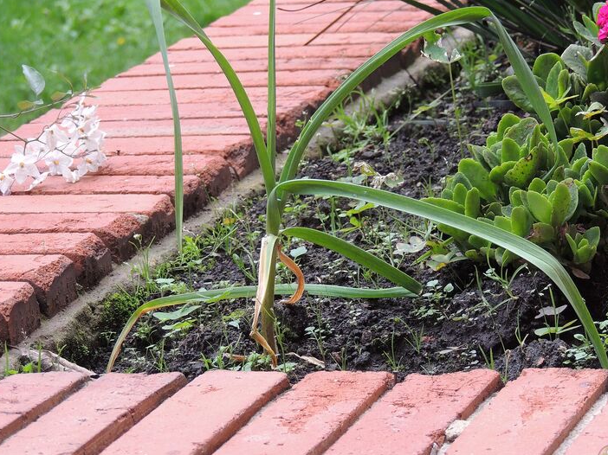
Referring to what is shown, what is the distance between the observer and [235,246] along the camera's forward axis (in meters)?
2.47

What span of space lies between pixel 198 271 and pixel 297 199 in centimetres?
40

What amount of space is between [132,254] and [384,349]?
706mm

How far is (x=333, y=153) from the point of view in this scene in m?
3.01

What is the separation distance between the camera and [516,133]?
2286 millimetres

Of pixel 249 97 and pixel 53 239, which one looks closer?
pixel 53 239

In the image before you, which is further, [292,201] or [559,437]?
[292,201]

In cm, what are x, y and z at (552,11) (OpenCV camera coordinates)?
(73, -64, 310)

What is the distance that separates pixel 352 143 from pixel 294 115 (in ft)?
0.63

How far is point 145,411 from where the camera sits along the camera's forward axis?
170 centimetres

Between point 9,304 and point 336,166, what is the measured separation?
1.09 meters

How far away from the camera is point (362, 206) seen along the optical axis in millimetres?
2335

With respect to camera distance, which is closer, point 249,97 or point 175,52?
point 249,97

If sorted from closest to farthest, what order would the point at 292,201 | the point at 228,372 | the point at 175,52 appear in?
the point at 228,372 < the point at 292,201 < the point at 175,52

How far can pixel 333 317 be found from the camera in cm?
212

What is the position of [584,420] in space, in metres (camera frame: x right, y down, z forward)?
(0.42, 0.29, 1.57)

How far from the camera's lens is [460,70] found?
347cm

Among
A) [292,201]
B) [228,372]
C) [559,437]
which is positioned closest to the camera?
[559,437]

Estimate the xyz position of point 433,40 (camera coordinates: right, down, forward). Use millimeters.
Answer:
(270, -391, 2189)

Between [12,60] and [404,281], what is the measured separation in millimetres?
3891

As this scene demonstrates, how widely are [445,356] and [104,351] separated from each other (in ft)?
2.33

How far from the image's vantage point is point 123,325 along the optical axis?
2.23 meters

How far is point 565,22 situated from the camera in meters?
3.05
